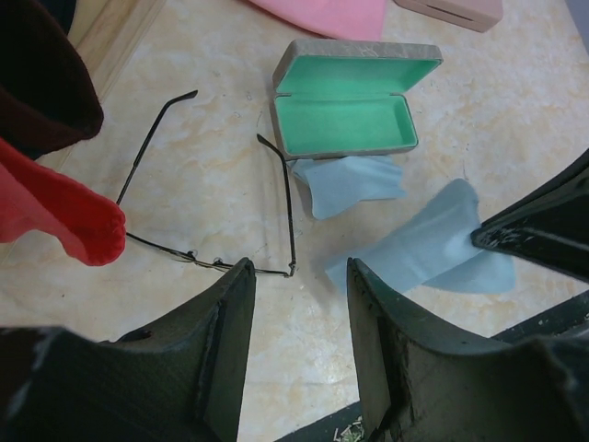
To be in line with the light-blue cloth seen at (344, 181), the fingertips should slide 4 cm right.
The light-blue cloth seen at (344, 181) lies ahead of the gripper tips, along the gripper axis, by 18 cm.
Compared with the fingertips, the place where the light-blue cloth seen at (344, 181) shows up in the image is higher.
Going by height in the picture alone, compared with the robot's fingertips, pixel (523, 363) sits lower.
